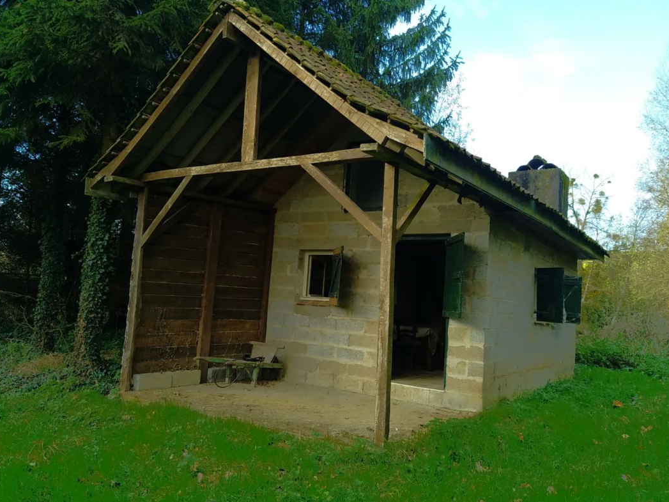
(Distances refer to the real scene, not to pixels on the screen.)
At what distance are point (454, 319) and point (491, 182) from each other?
2.08m

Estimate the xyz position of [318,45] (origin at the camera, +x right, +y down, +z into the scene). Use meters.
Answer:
(-0.43, -5.50, 14.28)

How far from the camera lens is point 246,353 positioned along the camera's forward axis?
8.84 metres

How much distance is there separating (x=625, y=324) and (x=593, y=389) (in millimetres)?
8958

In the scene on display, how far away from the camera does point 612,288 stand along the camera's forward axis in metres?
21.8

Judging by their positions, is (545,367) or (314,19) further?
(314,19)

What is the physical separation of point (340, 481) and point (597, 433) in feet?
10.8

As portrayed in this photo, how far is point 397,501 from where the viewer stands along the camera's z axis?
386 cm

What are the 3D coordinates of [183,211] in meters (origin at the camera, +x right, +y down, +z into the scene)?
(-2.24, -0.59, 7.91)

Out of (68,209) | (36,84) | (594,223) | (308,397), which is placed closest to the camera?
(308,397)

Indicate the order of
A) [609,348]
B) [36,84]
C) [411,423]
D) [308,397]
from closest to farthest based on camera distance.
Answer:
[411,423]
[308,397]
[36,84]
[609,348]

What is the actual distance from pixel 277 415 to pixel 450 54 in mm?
12913

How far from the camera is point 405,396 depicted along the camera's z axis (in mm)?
7335

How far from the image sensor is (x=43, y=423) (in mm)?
5772

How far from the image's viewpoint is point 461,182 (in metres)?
6.11

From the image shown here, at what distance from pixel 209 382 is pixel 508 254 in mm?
4918

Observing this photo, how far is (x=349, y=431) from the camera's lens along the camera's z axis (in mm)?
5512

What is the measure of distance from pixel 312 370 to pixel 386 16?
10968 millimetres

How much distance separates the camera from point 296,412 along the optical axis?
636 cm

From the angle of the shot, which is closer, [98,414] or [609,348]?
[98,414]

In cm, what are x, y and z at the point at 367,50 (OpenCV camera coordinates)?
(93, -560, 1491)

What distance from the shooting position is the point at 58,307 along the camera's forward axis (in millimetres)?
10551

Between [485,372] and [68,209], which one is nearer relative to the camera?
[485,372]
